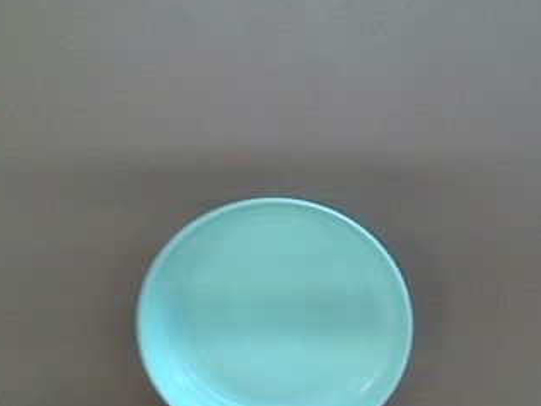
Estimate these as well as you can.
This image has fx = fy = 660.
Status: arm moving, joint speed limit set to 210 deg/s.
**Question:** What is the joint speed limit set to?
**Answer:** The joint speed limit is set to 210 deg/s.

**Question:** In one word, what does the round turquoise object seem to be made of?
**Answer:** Ceramic

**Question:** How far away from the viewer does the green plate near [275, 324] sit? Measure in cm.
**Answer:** 49 centimeters.

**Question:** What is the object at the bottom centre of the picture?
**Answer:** A turquoise plate

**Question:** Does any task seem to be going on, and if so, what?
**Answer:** No clear task is visible

